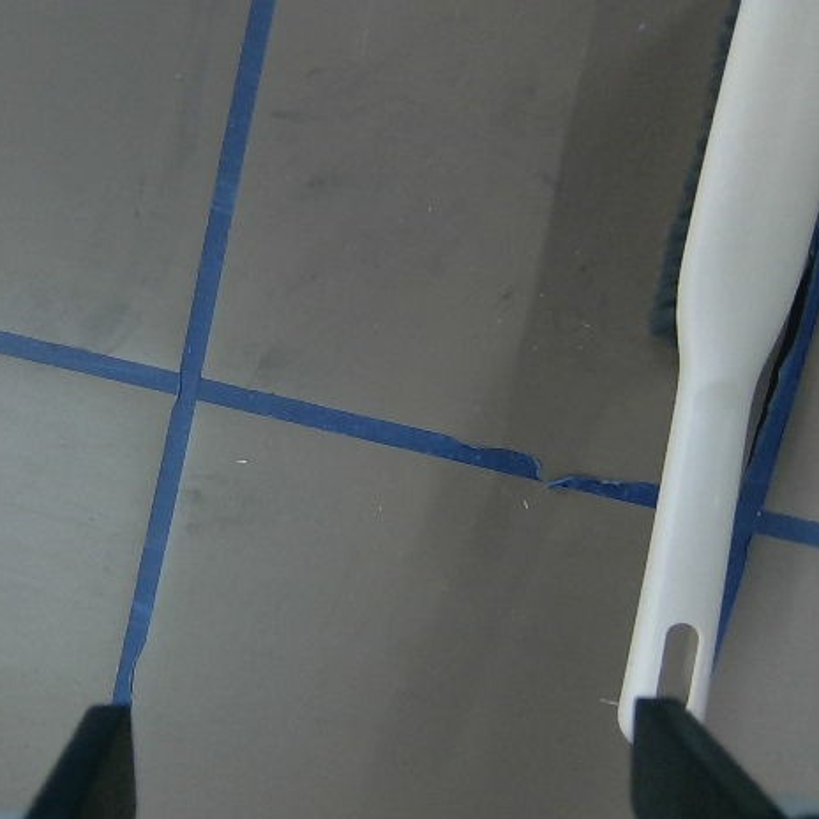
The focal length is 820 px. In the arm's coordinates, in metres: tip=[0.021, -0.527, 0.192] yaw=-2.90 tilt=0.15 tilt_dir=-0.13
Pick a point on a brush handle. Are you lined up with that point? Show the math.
Brush handle: at (795, 48)
Spot straight below the gripper: (412, 542)
Gap right in the image ≈ 0.129 m
Gap up in the image ≈ 0.173 m
Image right, in the arm's axes = (cos(yaw), sin(yaw)) = (cos(-2.90), sin(-2.90)) = (-0.971, -0.239)
Image up, in the arm's axes = (-sin(yaw), cos(yaw)) = (0.239, -0.971)
Move = gap right × image right + gap up × image up = 0.129 × (-0.971, -0.239) + 0.173 × (0.239, -0.971) = (-0.084, -0.199) m
Goal = tip + move = (0.021, -0.527) + (-0.084, -0.199) = (-0.063, -0.726) m
Distance to move = √((-0.084)² + (-0.199)²) = 0.216 m
Lined up (within 0.02 m)? 0.216 ≥ 0.02, so no
